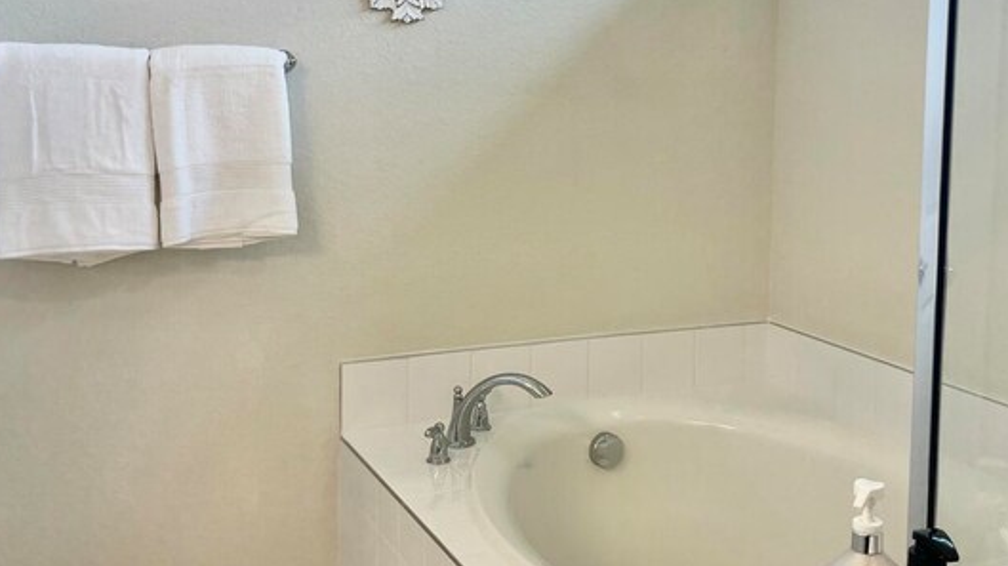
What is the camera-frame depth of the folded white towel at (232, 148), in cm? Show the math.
Edge pixels: (223, 45), (223, 249)
Real size across the line of sight: about 37.8 cm
Size in the image = 249 - 45 = 204 px
Focal length: about 1220 px
Distance = focal length * real size / size in the image = 1220 * 37.8 / 204 = 226.1 cm
